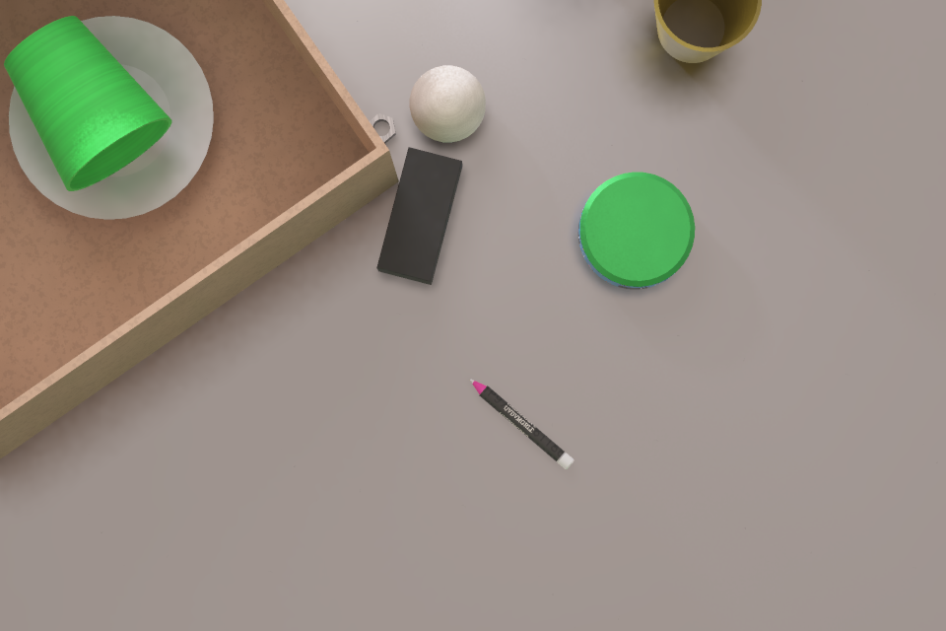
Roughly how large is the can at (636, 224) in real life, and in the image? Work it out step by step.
Real size ≈ 8.6 cm
Edges: (636, 172), (636, 289)
Apparent size = 289 − 172 = 117 px
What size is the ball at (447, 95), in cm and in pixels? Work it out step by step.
Real size ≈ 5.5 cm
Edges: (447, 66), (447, 141)
Apparent size = 141 − 66 = 75 px
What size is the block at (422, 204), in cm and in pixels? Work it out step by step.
Real size ≈ 9.5 cm
Edges: (403, 277), (436, 153)
Apparent size = √((436 − 403)² + (277 − 153)²) = 128 px
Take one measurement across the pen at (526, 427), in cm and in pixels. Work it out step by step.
Real size ≈ 9.7 cm
Edges: (470, 379), (569, 464)
Apparent size = √((569 − 470)² + (464 − 379)²) = 130 px
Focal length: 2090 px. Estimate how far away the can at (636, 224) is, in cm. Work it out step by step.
Distance = focal length × real size / apparent size = 2090 × 8.6 / 117 = 153.6 cm
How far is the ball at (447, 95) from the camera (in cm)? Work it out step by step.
Distance = focal length × real size / apparent size = 2090 × 5.5 / 75 = 153.3 cm
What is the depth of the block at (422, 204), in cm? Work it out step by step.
Distance = focal length × real size / apparent size = 2090 × 9.5 / 128 = 155.1 cm
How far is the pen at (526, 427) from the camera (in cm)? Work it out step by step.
Distance = focal length × real size / apparent size = 2090 × 9.7 / 130 = 155.9 cm
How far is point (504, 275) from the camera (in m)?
1.57
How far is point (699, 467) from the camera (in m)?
1.56
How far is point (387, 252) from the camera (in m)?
1.54
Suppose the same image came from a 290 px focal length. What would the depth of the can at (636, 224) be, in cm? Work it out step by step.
Distance = focal length × real size / apparent size = 290 × 8.6 / 117 = 21.3 cm
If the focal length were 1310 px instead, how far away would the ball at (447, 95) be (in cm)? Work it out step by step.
Distance = focal length × real size / apparent size = 1310 × 5.5 / 75 = 96.1 cm
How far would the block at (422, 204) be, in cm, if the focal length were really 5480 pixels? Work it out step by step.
Distance = focal length × real size / apparent size = 5480 × 9.5 / 128 = 406.7 cm
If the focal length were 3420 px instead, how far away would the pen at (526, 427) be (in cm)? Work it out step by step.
Distance = focal length × real size / apparent size = 3420 × 9.7 / 130 = 255.2 cm
